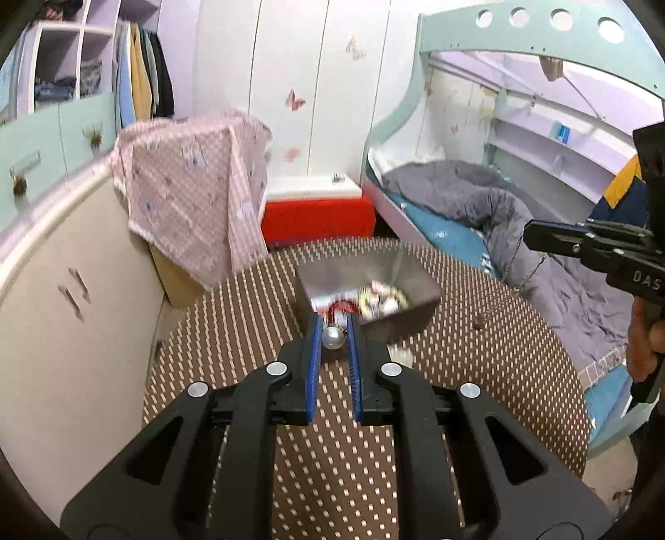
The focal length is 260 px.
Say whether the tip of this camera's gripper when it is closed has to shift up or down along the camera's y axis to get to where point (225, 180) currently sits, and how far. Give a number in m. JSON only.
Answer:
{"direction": "up", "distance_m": 0.299}

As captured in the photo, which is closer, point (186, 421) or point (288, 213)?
point (186, 421)

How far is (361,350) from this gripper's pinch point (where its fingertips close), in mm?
47

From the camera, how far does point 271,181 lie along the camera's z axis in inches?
58.33

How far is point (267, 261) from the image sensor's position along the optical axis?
376 millimetres

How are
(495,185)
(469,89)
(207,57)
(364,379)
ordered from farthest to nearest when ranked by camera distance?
(469,89) → (495,185) → (207,57) → (364,379)

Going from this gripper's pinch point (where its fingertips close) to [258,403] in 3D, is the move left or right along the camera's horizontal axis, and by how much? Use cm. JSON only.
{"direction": "left", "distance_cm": 2.0}

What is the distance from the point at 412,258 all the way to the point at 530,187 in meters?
1.86

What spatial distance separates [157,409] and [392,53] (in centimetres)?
186.6

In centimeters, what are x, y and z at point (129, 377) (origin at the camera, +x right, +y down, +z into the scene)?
(-70.6, 41.4, 60.1)

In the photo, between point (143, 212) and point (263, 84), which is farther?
point (263, 84)

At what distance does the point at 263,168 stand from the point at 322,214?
414 mm

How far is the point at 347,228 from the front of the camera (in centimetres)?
153.5

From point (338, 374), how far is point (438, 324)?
0.493ft

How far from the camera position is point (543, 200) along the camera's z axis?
4.411 feet

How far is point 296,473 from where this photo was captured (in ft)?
0.51

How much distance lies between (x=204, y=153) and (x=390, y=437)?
0.89 m

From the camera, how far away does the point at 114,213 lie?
2.051ft

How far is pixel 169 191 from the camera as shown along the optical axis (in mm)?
765

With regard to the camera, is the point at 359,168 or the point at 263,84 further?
the point at 359,168

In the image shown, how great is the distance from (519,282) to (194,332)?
0.88 metres

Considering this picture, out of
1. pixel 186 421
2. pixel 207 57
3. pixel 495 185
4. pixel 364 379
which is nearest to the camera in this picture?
pixel 186 421

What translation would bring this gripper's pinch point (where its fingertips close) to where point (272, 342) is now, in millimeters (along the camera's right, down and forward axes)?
(-68, 59, 137)

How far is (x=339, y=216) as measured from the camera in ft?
4.81

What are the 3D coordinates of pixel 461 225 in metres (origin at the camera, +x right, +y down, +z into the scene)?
(0.631, -0.159, 1.157)

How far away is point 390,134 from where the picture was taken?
5.093 ft

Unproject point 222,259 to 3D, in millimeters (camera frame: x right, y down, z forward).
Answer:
(-436, 9, 942)
